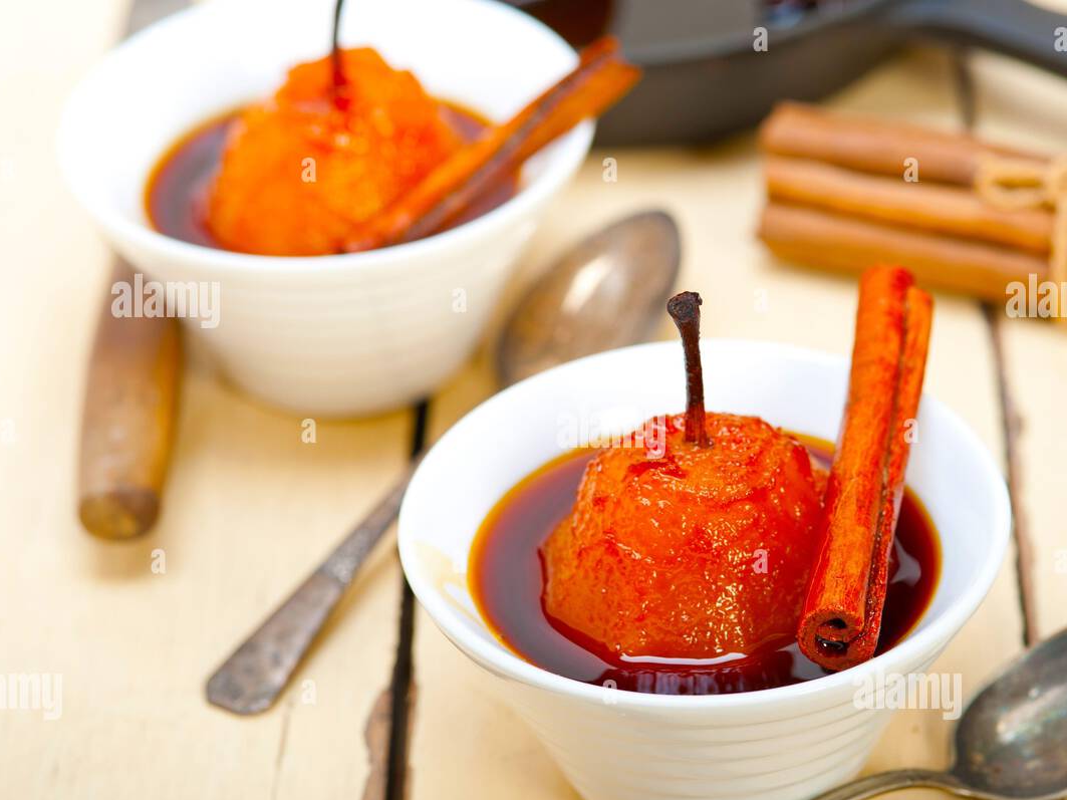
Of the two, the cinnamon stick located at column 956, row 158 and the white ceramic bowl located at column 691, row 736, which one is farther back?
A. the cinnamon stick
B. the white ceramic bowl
A
